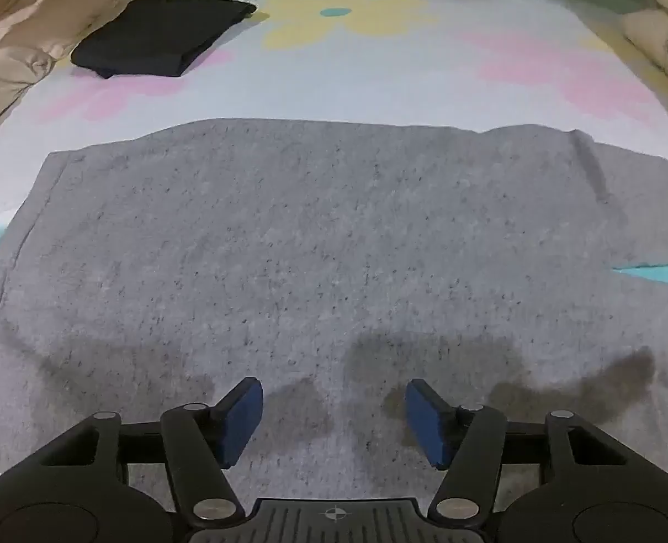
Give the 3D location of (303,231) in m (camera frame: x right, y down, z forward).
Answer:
(-0.025, -0.033, 0.341)

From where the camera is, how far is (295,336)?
0.289m

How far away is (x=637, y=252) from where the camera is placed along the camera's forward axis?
320 millimetres

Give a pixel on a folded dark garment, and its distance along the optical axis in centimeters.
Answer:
(163, 38), 58.3 centimeters

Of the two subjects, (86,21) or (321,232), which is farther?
(86,21)

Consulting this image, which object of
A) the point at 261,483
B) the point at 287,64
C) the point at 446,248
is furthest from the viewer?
the point at 287,64

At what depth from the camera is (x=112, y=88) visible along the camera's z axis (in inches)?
21.69

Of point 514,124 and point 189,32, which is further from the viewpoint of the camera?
point 189,32

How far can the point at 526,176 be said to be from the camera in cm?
37.1

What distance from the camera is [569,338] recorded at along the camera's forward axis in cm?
27.8

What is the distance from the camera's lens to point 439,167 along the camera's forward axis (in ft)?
1.242

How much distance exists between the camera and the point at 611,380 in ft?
0.837

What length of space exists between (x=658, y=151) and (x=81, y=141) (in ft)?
2.631

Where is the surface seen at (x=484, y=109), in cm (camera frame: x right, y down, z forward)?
(18.6, -20.3, 46.4)

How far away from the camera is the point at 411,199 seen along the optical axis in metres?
0.355

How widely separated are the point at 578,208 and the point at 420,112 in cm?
21.0

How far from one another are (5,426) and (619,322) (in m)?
0.522

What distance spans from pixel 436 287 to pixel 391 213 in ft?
0.258
